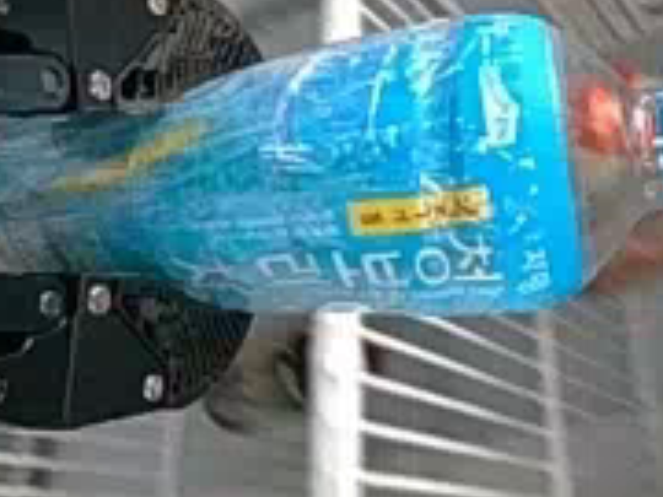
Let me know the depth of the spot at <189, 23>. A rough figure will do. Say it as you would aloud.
Sixteen centimetres.
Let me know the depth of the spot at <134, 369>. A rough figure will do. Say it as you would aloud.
Fifteen centimetres.
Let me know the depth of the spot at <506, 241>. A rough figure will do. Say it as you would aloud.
Twelve centimetres.
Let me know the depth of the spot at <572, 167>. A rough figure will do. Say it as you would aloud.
Eleven centimetres.
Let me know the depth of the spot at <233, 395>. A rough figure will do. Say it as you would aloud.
Fifty-eight centimetres.
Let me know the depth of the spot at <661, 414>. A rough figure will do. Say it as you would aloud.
Fifty-three centimetres.
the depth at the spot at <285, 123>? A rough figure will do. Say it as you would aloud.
Fourteen centimetres.
